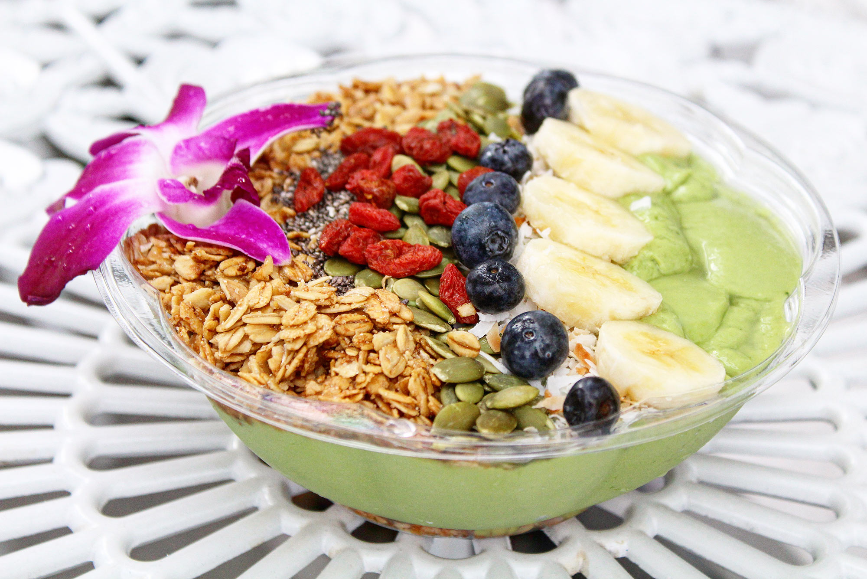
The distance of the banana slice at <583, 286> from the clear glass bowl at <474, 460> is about five centimetres.
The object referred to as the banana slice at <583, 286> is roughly three centimetres long.
